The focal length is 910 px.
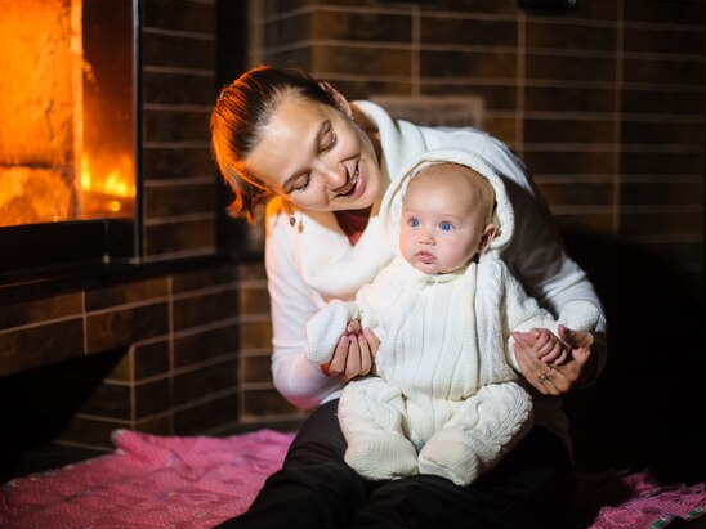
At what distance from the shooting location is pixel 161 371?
236 centimetres

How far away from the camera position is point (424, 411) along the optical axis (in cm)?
146

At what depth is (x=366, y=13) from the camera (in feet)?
8.41

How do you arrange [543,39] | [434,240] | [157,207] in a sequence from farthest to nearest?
[543,39] > [157,207] > [434,240]

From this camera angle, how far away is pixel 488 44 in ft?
8.81

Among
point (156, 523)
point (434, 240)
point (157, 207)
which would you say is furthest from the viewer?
point (157, 207)

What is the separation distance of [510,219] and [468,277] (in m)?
0.12

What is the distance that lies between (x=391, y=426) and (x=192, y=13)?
1.40 m

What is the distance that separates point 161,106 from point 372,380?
1.14 m

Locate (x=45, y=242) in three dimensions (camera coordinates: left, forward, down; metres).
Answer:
(0.71, 2.09, -0.05)

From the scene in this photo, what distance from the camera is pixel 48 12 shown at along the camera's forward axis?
81.6 inches

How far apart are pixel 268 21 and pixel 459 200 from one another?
1599 millimetres

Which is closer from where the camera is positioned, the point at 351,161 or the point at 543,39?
the point at 351,161

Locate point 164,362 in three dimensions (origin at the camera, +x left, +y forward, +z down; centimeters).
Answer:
(49, 236, 26)

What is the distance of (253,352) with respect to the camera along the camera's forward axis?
2.61 m

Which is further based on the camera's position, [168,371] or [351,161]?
[168,371]

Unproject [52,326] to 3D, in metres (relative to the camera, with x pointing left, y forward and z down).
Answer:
(0.69, 2.05, 0.14)

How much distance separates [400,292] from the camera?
4.87 feet

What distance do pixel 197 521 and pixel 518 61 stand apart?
1672 millimetres

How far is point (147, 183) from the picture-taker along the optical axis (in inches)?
89.6

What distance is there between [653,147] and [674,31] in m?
0.36

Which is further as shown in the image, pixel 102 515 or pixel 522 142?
pixel 522 142

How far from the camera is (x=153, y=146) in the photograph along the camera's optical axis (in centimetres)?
228
